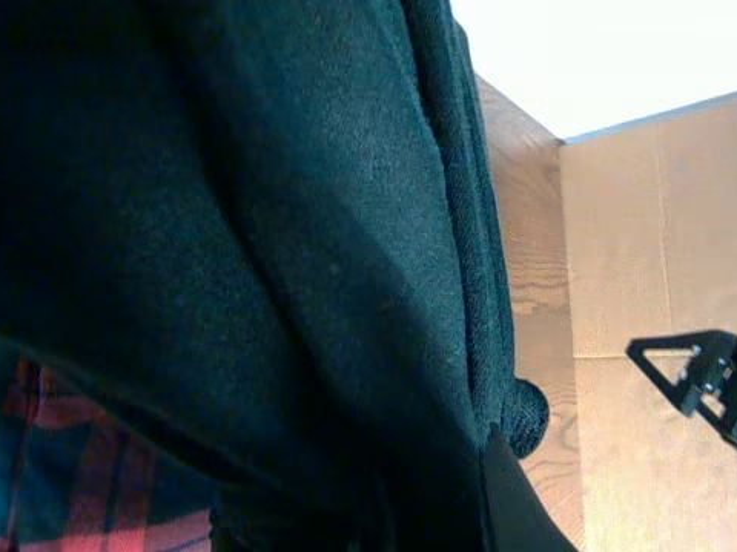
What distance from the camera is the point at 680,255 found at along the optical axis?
80.0 cm

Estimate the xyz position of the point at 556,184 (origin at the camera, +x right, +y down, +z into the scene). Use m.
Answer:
(0.353, -0.171, 0.911)

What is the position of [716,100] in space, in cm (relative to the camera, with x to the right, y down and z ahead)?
(57.9, -29.4, 78.5)

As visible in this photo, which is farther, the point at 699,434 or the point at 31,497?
the point at 699,434

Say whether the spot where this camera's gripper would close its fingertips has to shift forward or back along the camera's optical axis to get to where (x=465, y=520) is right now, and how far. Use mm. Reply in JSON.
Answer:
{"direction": "back", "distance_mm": 33}

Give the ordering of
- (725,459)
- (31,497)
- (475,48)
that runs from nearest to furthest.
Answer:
(31,497) → (475,48) → (725,459)

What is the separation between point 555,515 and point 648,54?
714 mm

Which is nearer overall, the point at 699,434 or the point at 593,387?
the point at 699,434

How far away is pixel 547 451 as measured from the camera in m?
0.770

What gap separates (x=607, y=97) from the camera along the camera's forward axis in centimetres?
80.1

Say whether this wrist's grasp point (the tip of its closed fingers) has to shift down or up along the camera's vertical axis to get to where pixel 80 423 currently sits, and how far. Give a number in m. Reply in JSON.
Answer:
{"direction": "down", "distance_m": 0.025}

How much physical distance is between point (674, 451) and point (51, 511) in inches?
35.00

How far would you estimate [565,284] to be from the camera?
2.944 feet

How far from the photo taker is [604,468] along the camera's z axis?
856 mm

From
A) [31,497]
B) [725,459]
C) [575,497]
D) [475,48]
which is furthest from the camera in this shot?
[575,497]

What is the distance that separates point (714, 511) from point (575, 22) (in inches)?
30.16

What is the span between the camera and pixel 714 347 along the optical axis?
33.5 centimetres

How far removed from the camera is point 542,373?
0.788 m

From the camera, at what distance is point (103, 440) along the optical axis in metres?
0.206

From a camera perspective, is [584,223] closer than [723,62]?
No

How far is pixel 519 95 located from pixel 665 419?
23.33 inches

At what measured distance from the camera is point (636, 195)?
2.784 feet

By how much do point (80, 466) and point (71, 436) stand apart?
13 millimetres

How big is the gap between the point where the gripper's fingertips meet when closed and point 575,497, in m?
0.898

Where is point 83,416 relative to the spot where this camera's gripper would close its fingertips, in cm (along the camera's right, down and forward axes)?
(-11.9, 2.2, 11.1)

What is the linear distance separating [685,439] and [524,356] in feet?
1.069

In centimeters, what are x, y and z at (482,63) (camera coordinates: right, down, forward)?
(16.3, -30.3, 69.8)
